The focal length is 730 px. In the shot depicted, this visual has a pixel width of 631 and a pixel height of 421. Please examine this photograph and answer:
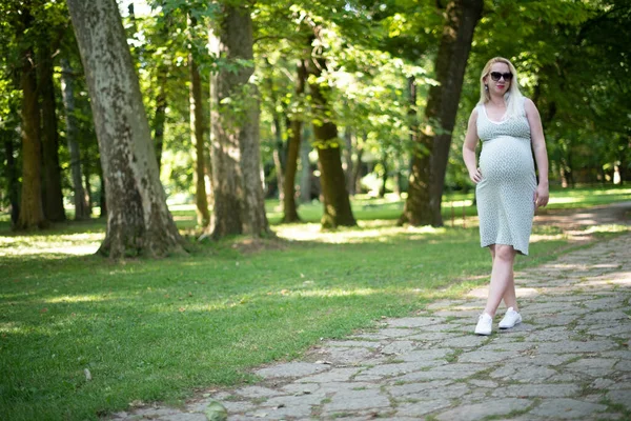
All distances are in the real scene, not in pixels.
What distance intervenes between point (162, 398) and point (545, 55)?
800 inches

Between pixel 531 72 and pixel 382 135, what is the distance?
452 inches

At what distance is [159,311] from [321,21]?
9.51 metres

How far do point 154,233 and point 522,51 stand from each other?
559 inches

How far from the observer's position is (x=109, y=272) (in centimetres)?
1198

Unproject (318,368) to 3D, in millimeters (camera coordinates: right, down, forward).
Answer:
(19, 1169, 5398)

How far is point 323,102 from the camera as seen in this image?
20.0 meters

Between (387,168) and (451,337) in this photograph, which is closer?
(451,337)

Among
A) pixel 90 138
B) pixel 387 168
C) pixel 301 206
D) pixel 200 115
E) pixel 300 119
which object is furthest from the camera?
pixel 387 168

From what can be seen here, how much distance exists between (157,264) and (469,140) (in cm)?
751

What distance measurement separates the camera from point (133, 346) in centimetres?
624

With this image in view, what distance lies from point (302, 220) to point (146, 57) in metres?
9.10

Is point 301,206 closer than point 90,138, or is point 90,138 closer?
point 90,138

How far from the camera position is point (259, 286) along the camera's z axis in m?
9.97

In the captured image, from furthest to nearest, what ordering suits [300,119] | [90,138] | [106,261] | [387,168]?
[387,168], [90,138], [300,119], [106,261]

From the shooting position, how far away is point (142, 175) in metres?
13.4

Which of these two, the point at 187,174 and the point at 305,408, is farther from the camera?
the point at 187,174

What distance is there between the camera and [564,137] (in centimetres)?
2992

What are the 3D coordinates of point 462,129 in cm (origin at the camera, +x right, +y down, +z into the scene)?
(679, -372, 3384)

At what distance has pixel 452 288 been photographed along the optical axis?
29.6 ft

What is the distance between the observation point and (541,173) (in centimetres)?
619

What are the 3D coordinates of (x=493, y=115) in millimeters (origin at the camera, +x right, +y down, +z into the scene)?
(1530, -817, 6273)

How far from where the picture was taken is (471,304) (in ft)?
25.7
